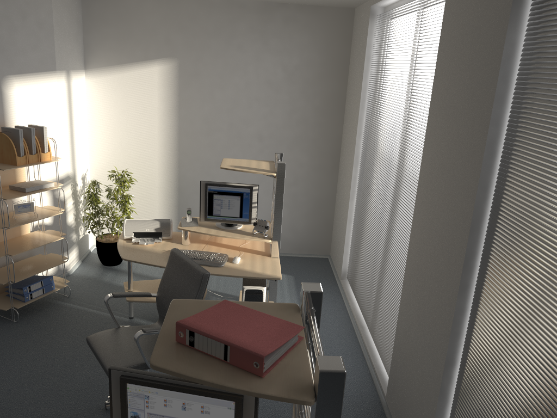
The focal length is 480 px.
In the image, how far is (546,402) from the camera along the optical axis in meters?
1.78

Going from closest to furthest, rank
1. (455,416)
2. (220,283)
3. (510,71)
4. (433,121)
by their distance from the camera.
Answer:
(510,71), (455,416), (433,121), (220,283)

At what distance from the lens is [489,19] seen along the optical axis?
2227 millimetres

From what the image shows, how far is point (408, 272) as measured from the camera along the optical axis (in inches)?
125

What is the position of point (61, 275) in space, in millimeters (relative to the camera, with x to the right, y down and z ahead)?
(-2322, 714, 5168)

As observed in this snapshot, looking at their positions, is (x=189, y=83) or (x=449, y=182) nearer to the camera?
(x=449, y=182)

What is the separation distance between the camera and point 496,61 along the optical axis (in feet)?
7.02

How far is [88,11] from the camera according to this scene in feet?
17.3

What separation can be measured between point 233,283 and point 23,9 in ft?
10.8

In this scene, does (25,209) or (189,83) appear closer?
(25,209)

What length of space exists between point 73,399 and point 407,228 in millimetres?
2639

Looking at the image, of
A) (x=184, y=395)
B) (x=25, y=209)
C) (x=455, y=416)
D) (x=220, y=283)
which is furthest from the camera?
(x=220, y=283)

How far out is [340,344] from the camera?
427 cm

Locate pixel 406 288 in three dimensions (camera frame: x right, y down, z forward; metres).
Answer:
(0.85, 0.53, 3.21)

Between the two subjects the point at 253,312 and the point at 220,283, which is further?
the point at 220,283

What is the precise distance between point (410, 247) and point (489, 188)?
3.15ft

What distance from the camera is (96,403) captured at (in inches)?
132

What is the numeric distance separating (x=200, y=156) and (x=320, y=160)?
145 centimetres

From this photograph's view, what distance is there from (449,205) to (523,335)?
824 mm

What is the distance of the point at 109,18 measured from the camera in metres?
5.30

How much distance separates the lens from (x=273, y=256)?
13.7ft

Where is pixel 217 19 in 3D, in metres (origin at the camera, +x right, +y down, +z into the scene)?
(-0.67, -2.10, 5.36)

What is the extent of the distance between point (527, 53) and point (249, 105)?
3906 millimetres
